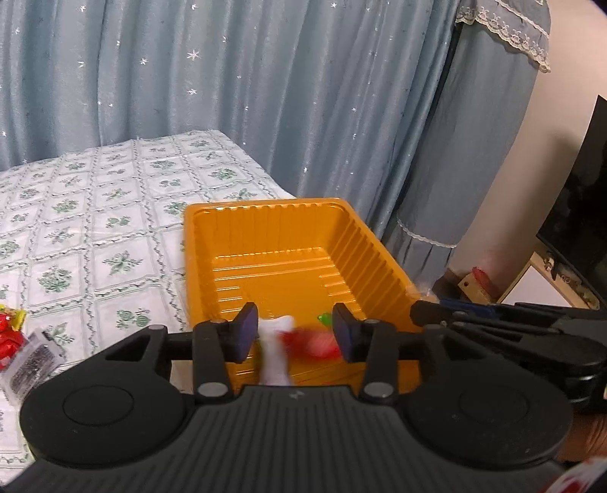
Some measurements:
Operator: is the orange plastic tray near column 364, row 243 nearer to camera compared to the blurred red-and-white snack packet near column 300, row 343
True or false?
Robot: False.
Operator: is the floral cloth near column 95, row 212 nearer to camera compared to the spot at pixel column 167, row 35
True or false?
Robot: True.
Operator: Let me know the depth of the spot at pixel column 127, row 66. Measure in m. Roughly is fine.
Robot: 0.52 m.
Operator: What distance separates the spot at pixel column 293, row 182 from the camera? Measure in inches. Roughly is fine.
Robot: 39 in.
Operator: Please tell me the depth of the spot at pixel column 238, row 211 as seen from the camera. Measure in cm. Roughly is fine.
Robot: 33 cm.
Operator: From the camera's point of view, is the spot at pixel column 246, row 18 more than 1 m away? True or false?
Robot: False.
